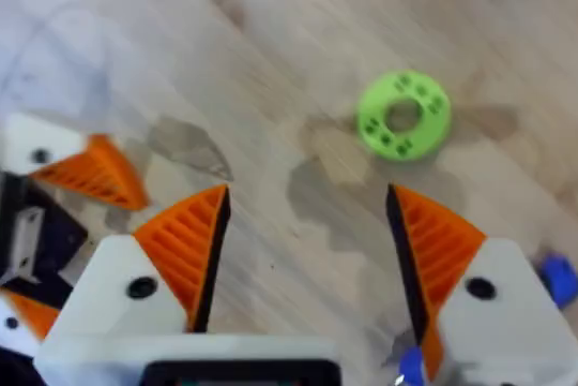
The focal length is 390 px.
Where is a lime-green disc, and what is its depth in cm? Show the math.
Location: (400, 86)
Edges: (359, 115), (450, 115)
Span in the image = 450 − 359 = 91 px
Physical span ≈ 8.6 cm
Distance = focal length × physical span ÷ span in the image = 390 × 8.6 ÷ 91 = 36.9 cm
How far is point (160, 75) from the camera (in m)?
0.424
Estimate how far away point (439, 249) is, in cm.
17.8
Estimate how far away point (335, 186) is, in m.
0.418
